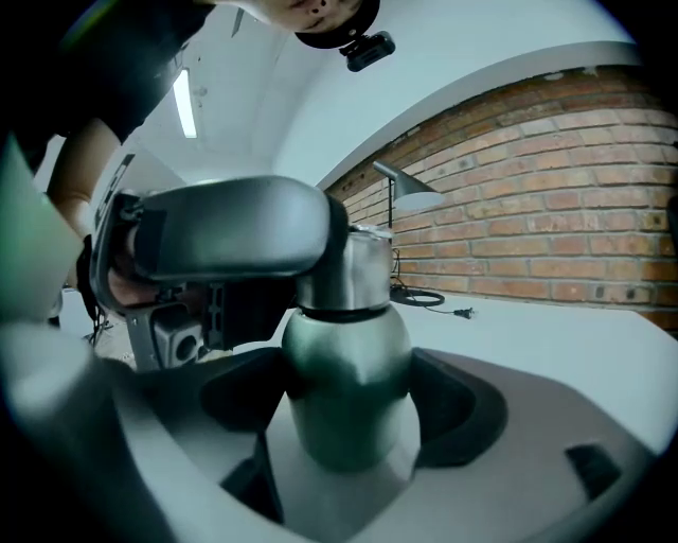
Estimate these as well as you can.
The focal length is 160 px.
the point at (470,325) range from camera ... 10.0 inches.
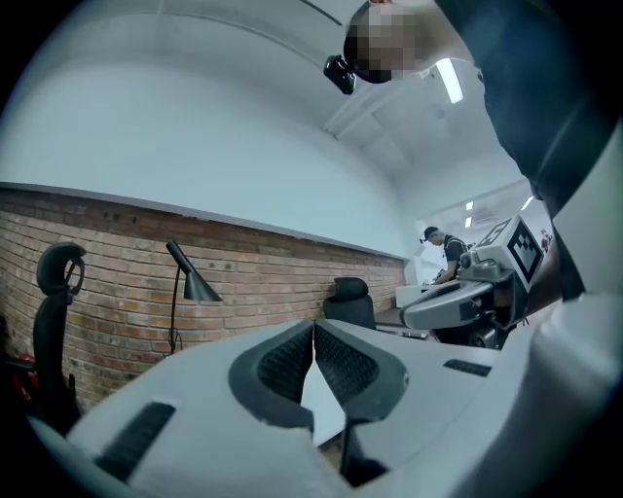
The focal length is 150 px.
the point at (421,272) range from camera ... 87.4 inches.
